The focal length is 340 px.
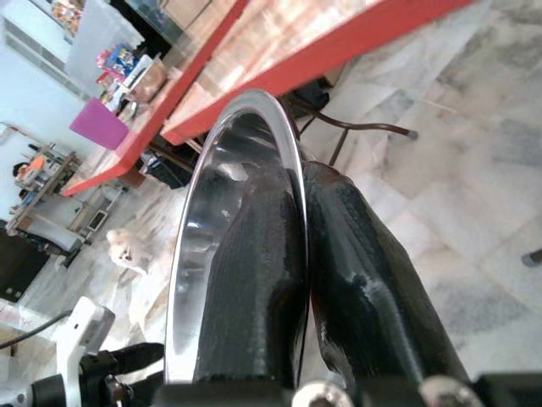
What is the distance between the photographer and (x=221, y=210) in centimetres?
20.2

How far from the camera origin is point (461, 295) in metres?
0.838

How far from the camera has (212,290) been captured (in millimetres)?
65

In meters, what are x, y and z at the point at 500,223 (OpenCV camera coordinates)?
(0.573, 0.049, 0.861)

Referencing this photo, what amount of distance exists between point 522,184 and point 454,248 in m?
0.233

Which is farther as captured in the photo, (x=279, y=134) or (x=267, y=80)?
(x=267, y=80)

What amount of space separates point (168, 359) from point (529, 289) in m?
0.832

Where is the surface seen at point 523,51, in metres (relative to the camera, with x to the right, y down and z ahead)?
(0.854, -0.524, 1.165)

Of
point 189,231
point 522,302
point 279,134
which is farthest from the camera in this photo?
point 522,302

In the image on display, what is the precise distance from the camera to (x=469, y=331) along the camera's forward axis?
78.0 cm

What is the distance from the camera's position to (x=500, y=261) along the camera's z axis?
81.2 centimetres

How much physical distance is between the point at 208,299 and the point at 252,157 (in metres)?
0.113

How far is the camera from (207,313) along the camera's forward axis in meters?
0.066

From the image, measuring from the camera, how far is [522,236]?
31.74 inches

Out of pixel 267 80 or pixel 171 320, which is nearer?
pixel 171 320

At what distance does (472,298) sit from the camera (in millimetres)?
813

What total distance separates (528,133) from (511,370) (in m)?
0.629

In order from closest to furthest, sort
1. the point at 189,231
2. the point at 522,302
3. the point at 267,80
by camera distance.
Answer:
the point at 189,231 < the point at 267,80 < the point at 522,302

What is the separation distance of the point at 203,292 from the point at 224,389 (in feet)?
0.510

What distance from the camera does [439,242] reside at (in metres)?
0.963

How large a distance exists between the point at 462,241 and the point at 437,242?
70 mm

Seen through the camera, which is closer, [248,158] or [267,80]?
[248,158]

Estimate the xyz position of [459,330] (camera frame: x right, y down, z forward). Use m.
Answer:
(0.433, 0.294, 0.797)
